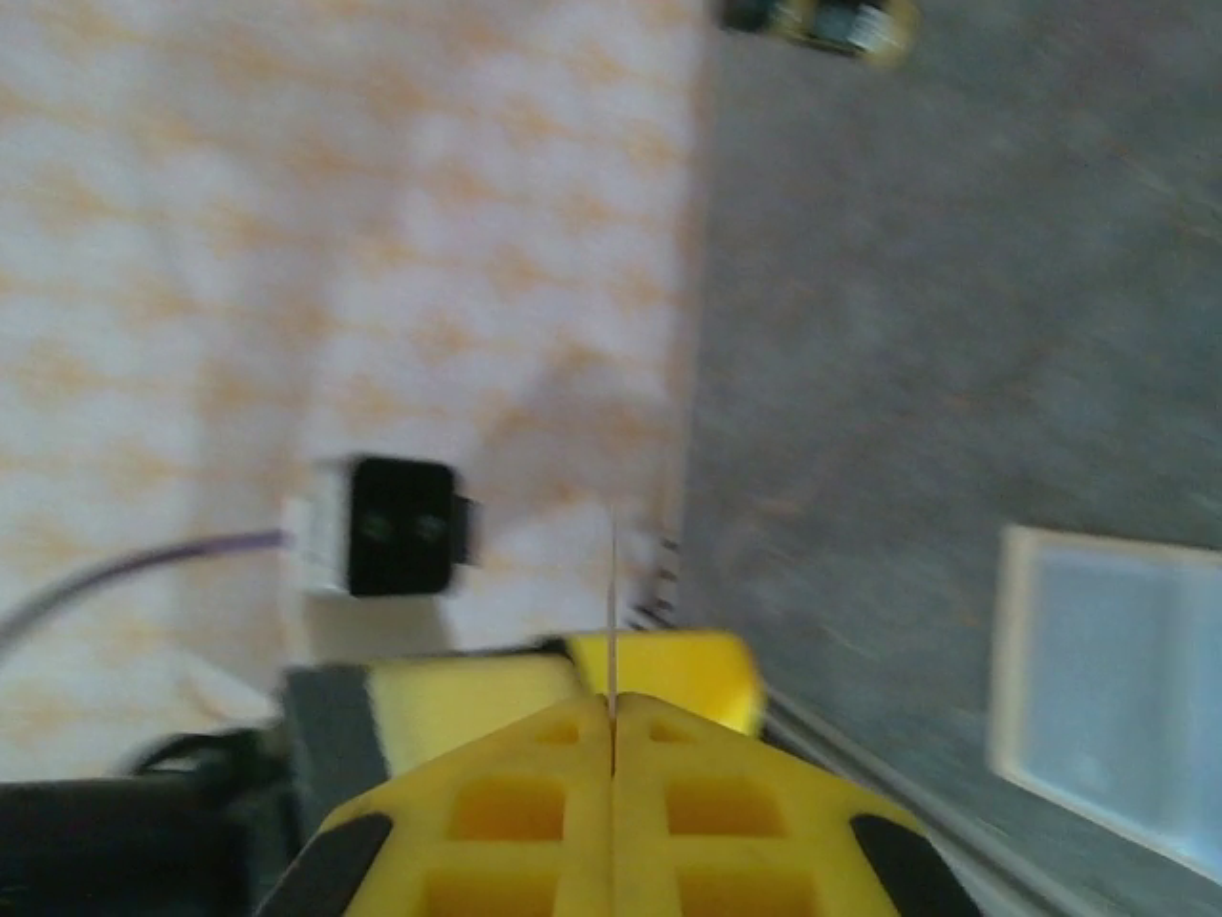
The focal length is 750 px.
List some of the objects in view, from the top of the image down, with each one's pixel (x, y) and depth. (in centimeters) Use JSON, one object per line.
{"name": "black and white camera", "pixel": [377, 526], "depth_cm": 21.5}
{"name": "white tray", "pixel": [1106, 705], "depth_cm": 27.2}

